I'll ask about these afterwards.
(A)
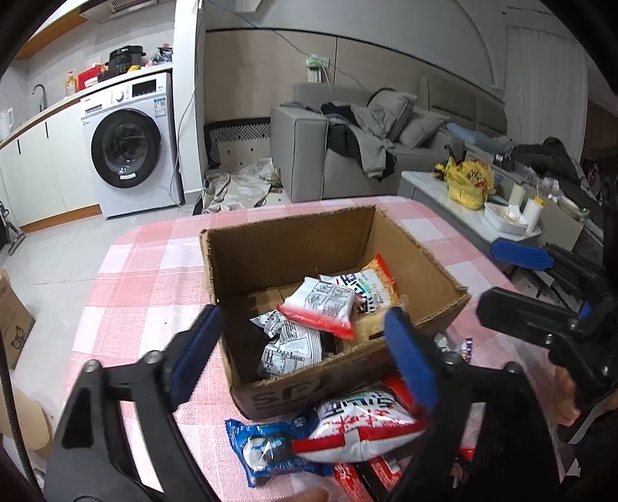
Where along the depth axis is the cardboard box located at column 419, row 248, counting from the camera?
approximately 26.6 centimetres

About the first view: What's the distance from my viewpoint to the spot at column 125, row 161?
approximately 142.1 centimetres

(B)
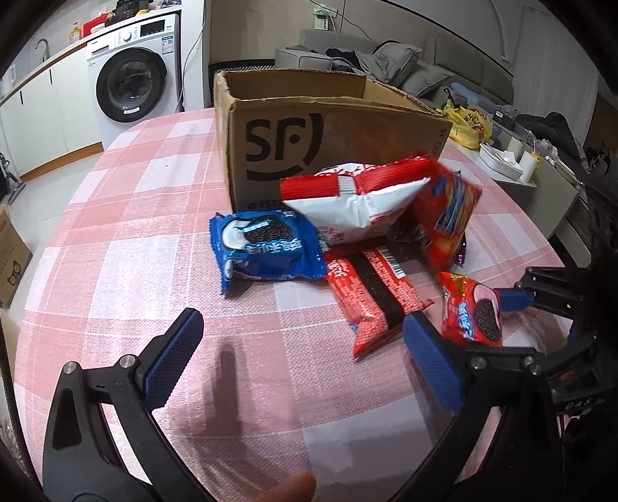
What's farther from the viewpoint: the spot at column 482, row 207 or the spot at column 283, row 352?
the spot at column 482, row 207

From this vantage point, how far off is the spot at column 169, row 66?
approximately 114.8 centimetres

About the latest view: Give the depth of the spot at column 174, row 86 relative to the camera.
approximately 129.5 centimetres

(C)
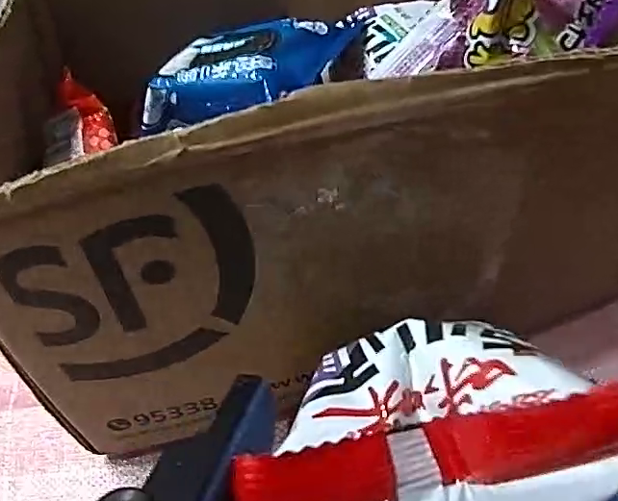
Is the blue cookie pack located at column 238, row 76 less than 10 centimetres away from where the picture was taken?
no

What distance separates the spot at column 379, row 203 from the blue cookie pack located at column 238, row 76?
approximately 11.0 centimetres

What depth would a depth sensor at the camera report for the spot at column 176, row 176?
approximately 12.5 centimetres

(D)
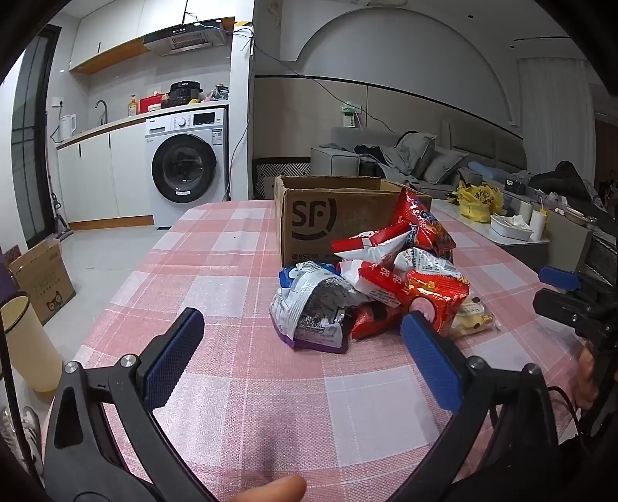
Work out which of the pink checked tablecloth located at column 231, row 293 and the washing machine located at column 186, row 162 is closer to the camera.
the pink checked tablecloth

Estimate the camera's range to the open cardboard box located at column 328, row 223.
approximately 36.7 centimetres

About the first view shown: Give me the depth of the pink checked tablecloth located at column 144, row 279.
approximately 34.8 centimetres

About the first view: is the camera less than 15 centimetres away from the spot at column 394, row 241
no

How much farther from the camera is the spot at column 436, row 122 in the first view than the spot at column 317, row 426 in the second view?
187.7 centimetres

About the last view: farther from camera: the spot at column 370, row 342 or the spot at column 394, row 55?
the spot at column 394, row 55

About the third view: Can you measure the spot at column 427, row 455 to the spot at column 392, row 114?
approximately 7.4 centimetres

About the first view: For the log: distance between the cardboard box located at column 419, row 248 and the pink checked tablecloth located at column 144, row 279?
approximately 42.7 centimetres

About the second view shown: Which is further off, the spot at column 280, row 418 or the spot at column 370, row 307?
the spot at column 370, row 307

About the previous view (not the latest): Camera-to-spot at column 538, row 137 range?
approximately 14.5 centimetres

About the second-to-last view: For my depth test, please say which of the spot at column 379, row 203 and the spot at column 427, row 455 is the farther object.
the spot at column 379, row 203

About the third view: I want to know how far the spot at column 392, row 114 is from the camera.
approximately 12.8 centimetres

